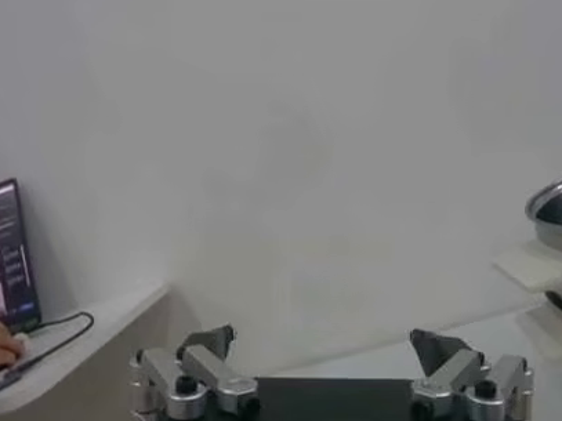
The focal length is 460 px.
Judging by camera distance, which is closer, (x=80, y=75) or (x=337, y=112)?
(x=337, y=112)

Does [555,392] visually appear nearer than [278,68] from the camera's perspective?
Yes

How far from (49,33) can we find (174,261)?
424 mm

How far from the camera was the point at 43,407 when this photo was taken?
0.862 m

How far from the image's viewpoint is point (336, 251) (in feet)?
2.363

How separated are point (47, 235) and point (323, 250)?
488mm

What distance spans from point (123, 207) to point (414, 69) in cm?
51.7

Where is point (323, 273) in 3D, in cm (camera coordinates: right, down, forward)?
(7.0, 10.2, 72.8)

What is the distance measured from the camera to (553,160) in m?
0.632

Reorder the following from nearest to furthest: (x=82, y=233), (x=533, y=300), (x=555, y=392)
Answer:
1. (x=555, y=392)
2. (x=533, y=300)
3. (x=82, y=233)

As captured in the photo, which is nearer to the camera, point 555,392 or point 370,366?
point 555,392

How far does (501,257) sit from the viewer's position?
0.373 meters

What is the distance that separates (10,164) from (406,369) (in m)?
0.739

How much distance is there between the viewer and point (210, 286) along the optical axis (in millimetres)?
768

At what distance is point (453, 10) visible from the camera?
0.629 meters

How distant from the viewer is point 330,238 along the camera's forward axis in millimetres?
719

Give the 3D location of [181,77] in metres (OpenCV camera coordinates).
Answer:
(-0.156, -0.209, 0.732)

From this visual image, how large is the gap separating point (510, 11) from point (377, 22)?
181 mm

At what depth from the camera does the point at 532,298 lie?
65.7 centimetres

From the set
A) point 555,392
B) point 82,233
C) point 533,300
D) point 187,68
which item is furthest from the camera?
point 82,233

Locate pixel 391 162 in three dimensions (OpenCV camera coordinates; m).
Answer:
(0.168, -0.073, 0.683)

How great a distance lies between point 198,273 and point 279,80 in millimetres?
341

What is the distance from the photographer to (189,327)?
2.575 feet
